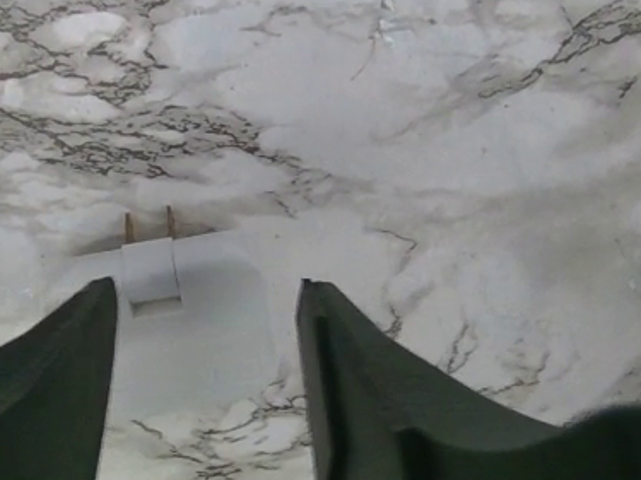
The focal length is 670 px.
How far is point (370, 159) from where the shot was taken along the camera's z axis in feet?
0.703

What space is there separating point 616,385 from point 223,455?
14.2 centimetres

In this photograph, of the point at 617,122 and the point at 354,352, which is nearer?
the point at 354,352

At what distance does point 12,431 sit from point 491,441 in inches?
2.30

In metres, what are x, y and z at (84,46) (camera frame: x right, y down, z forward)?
(-0.070, -0.057, 0.189)

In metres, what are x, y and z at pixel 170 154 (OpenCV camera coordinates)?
(-0.046, -0.026, 0.202)

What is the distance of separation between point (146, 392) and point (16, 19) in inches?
4.61

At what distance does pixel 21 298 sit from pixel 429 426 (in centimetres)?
16.7

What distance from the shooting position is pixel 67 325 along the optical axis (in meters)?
0.114

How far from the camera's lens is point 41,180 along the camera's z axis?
0.647ft

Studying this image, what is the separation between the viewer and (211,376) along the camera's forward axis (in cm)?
20.3

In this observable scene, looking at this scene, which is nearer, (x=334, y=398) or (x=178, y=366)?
(x=334, y=398)

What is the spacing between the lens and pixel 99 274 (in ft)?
0.625

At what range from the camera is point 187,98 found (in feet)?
0.652

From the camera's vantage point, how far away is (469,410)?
0.084m

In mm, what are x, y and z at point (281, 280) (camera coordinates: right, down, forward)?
(-13, 13, 219)

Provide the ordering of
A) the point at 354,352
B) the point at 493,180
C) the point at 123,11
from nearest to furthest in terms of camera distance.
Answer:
1. the point at 354,352
2. the point at 123,11
3. the point at 493,180

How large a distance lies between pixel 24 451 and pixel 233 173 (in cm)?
12.9

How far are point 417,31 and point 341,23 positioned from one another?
0.024 meters

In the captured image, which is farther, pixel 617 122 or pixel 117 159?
pixel 617 122

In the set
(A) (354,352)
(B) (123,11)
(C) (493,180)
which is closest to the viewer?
(A) (354,352)

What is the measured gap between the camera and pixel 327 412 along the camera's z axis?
129 millimetres

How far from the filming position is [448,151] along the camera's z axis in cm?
21.8
